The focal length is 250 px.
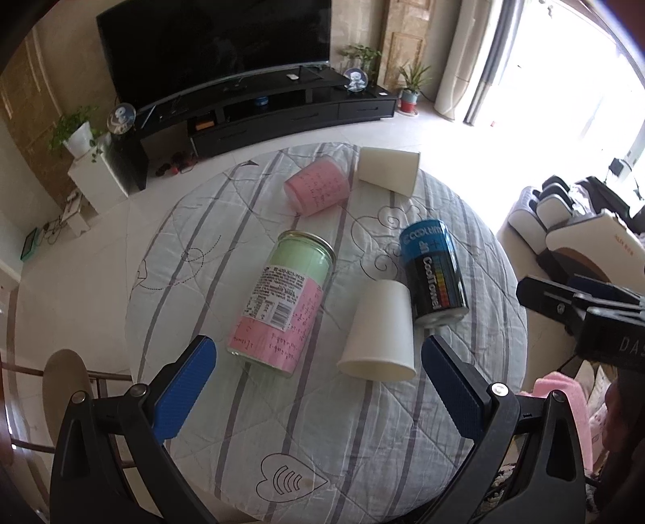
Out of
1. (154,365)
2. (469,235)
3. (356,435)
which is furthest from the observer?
(469,235)

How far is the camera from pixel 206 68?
1.056m

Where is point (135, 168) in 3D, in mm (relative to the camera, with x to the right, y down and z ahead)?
(-1239, -662, 1266)

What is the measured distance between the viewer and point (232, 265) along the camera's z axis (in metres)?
0.292

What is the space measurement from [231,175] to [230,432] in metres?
0.363

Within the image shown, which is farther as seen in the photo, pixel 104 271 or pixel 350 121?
pixel 350 121

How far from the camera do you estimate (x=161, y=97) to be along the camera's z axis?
1056 mm

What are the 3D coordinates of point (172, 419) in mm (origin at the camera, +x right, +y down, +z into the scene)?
(-51, 54, 63)

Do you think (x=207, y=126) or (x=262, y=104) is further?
(x=262, y=104)

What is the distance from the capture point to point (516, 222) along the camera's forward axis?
1.233m

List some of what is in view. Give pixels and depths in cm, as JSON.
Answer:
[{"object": "white paper cup", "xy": [381, 328], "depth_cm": 20.4}, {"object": "small pink cylinder", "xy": [316, 187], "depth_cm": 29.5}, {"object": "round table", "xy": [423, 440], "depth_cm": 19.9}, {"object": "blue-and-black metal can", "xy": [433, 274], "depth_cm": 23.4}]

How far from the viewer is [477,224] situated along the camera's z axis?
34.0 centimetres

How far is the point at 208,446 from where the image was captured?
0.620 ft

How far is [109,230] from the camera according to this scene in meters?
1.180

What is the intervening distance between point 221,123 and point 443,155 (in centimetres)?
159.8

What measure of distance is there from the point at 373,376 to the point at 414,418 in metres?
0.071

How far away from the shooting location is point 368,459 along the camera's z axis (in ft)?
0.629

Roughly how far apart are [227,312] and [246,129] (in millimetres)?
1492
